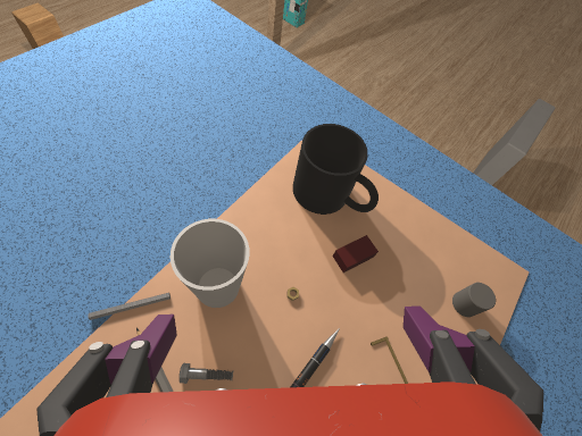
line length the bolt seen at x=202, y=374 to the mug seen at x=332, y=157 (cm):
30.1
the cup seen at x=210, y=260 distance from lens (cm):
36.9
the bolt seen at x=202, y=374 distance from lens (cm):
32.5
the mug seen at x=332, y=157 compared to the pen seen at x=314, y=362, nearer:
pen
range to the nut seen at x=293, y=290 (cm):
38.5
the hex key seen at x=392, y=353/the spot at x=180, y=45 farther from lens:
spot at x=180, y=45
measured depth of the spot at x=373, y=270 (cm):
41.3
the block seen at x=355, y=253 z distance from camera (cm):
40.1
